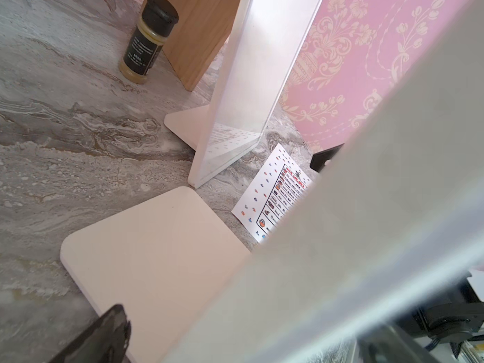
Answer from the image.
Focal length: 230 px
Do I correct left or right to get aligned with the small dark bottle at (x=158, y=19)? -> Left
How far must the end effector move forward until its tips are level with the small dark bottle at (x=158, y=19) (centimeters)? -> 28.0 centimeters
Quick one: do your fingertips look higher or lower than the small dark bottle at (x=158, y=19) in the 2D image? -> Lower
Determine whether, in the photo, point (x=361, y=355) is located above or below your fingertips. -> Below
